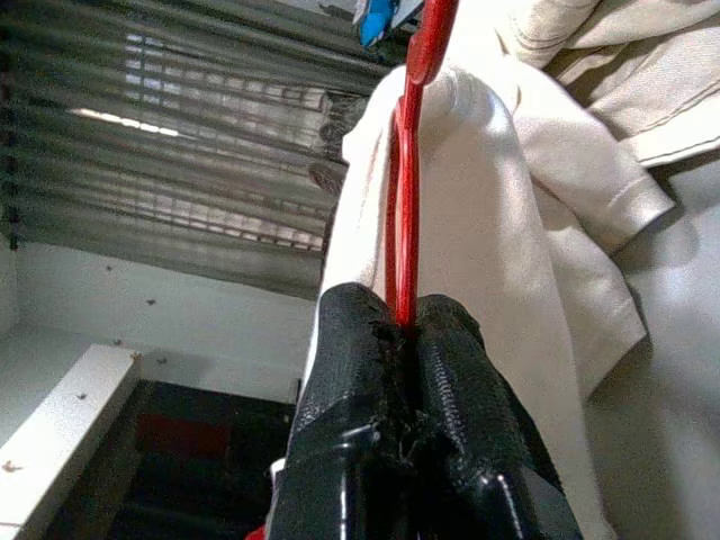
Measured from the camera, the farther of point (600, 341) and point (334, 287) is point (600, 341).
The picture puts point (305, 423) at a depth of 6.2 cm.
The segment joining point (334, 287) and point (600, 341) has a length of 15.9 cm.
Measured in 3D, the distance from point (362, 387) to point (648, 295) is 18.2 cm.
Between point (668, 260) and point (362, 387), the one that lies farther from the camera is point (668, 260).
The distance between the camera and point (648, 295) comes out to 19.4 cm.
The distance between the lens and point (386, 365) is 6.6 cm.
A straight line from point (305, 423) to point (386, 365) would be 1.4 cm long.
